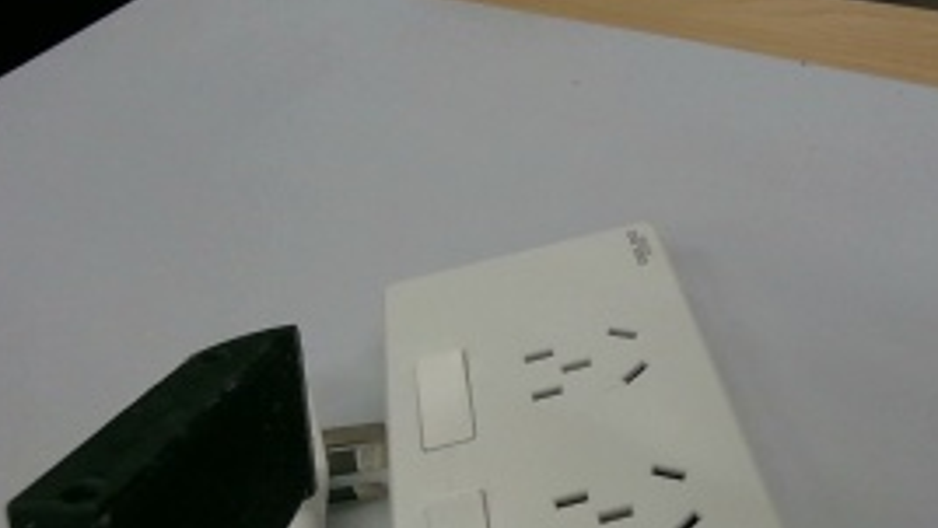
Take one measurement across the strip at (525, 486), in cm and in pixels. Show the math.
True span ≈ 8.6 cm
Edge pixels: (389, 495), (756, 473)
Span in pixels = √((756 - 389)² + (495 - 473)²) = 368 px
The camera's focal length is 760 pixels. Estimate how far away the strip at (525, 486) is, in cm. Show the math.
Depth = focal length × true span / span in pixels = 760 × 8.6 / 368 = 17.8 cm
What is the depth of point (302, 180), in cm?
31.6
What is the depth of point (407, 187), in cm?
30.2
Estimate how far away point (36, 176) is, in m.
0.349
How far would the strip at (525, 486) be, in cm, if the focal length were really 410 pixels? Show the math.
Depth = focal length × true span / span in pixels = 410 × 8.6 / 368 = 9.6 cm
